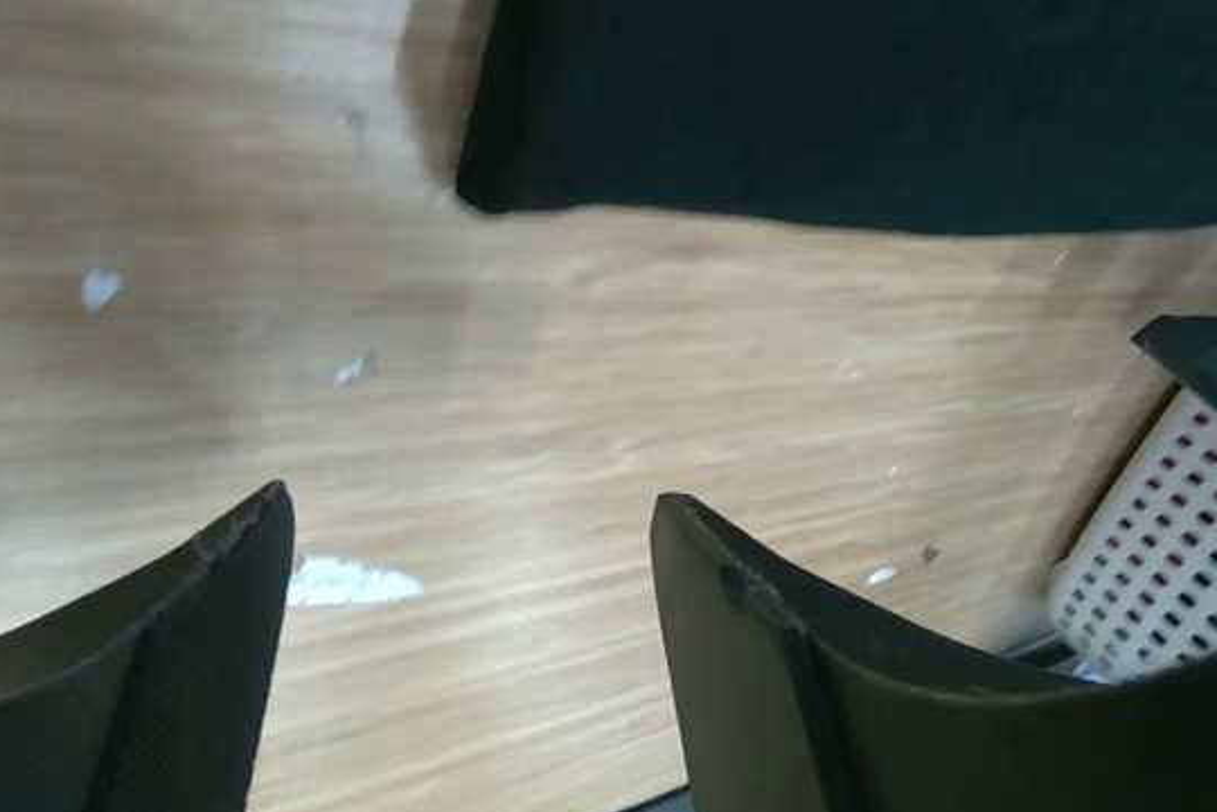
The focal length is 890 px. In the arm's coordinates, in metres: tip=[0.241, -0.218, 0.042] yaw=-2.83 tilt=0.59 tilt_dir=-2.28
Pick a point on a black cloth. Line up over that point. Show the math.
Black cloth: pixel (938, 43)
Where the gripper would land: (398, 416)
Error right in the picture ~ 0.110 m
Error up in the picture ~ 0.062 m
Picture right, in the arm's axes = (cos(yaw), sin(yaw)) = (cos(-2.83), sin(-2.83)) = (-0.952, -0.307)
Picture up, in the arm's axes = (-sin(yaw), cos(yaw)) = (0.307, -0.952)
Move = error right * picture right + error up * picture up = 0.110 * (-0.952, -0.307) + 0.062 * (0.307, -0.952) = (-0.086, -0.093) m
Goal = tip + move = (0.241, -0.218) + (-0.086, -0.093) = (0.155, -0.311) m
Distance to move = sqrt((-0.086)**2 + (-0.093)**2) = 0.127 m
Already lined up (within 0.02 m)? 0.127 >= 0.02, so no
